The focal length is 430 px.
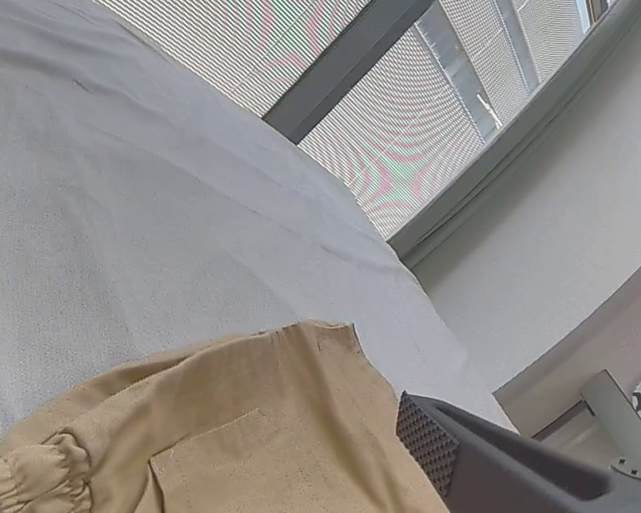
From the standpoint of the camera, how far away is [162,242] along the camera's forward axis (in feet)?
1.154

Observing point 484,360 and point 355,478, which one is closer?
point 355,478

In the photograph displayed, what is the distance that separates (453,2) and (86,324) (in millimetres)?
1683

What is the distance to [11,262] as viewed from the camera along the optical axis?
0.660 feet

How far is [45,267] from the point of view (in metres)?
0.222

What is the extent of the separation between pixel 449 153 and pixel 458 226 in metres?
0.364

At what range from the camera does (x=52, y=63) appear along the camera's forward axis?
387 mm

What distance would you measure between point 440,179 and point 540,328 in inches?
32.77

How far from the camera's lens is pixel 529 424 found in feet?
7.520

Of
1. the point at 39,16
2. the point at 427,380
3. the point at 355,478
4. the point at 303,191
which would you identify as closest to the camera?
the point at 355,478

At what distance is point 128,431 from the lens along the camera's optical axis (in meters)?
0.135

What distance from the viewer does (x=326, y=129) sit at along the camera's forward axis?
1.587 m

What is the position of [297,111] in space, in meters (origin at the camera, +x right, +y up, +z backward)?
(-0.069, 0.507, -1.463)

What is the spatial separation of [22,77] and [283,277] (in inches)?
14.43

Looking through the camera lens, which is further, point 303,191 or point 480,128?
point 480,128

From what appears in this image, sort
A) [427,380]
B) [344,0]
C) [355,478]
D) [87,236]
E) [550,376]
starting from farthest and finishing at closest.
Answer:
[550,376] → [344,0] → [427,380] → [355,478] → [87,236]

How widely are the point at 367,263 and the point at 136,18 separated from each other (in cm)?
89.5

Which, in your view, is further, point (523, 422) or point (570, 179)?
point (523, 422)

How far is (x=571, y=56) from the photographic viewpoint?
188.5cm

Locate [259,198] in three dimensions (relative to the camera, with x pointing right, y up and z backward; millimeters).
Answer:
(-94, 91, -674)

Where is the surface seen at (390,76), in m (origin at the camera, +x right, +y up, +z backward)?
(0.284, 0.660, -1.549)

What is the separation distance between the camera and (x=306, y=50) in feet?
4.564

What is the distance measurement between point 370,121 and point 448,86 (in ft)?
1.288
